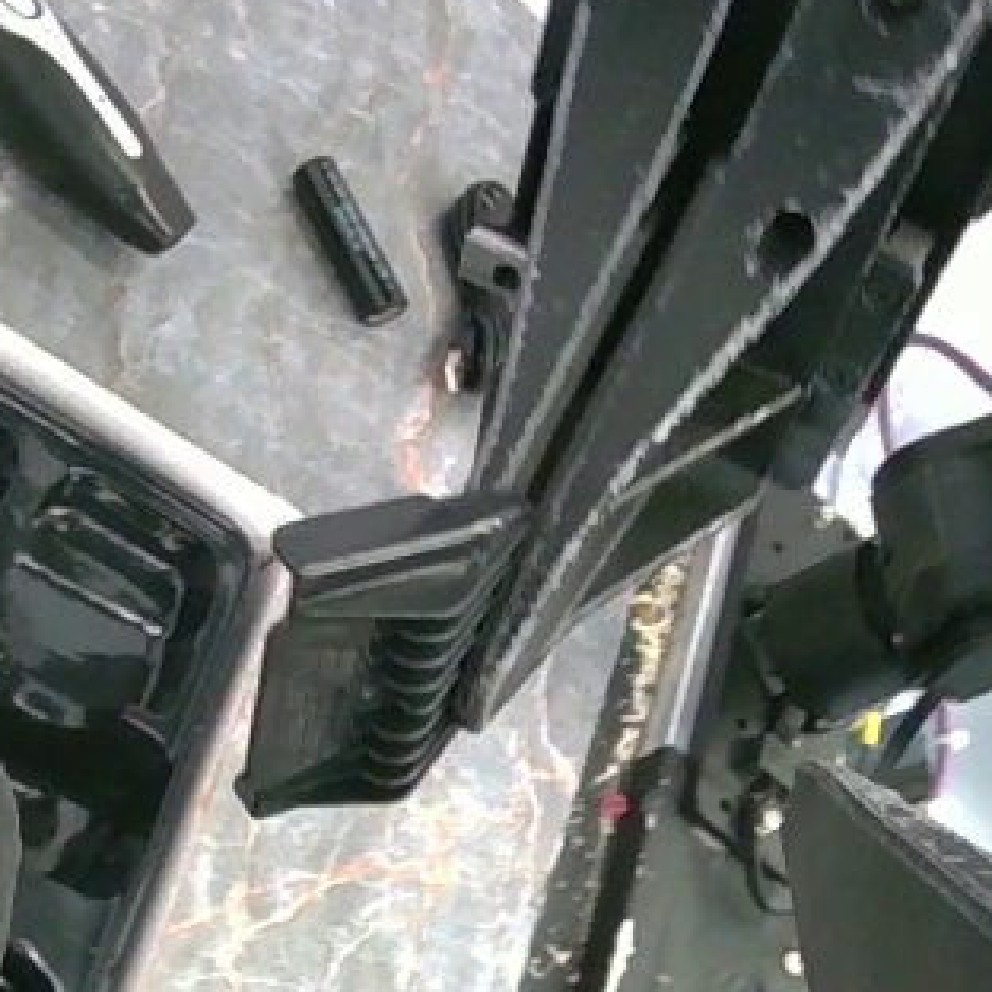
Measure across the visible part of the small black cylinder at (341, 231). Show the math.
Real size ≈ 6.7 cm
Edge pixels: (304, 163), (389, 319)
Apparent size = √((389 - 304)² + (319 - 163)²) = 178 px
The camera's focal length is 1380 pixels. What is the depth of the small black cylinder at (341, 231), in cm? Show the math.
Depth = focal length × real size / apparent size = 1380 × 6.7 / 178 = 51.9 cm
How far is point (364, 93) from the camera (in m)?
0.578
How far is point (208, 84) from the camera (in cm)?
52.4
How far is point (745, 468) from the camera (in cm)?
24.1
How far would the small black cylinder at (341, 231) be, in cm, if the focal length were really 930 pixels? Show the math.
Depth = focal length × real size / apparent size = 930 × 6.7 / 178 = 35.0 cm
